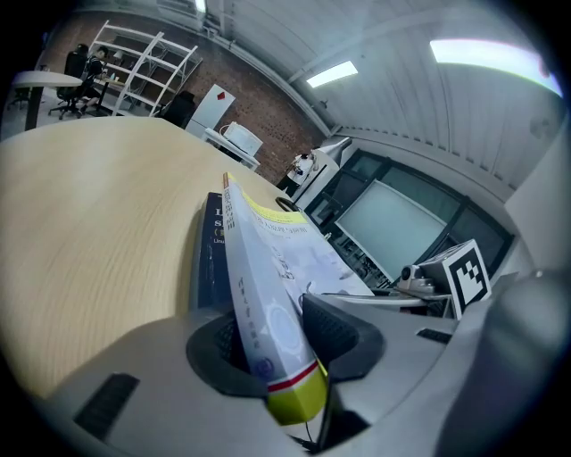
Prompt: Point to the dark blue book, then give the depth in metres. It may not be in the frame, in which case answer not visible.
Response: (212, 260), 0.1 m

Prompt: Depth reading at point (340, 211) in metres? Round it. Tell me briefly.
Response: From where the picture was taken, point (340, 211) is about 2.7 m away.

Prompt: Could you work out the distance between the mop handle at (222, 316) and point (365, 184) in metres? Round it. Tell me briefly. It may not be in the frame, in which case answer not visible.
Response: not visible

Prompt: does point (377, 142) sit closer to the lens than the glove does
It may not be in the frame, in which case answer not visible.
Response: not visible

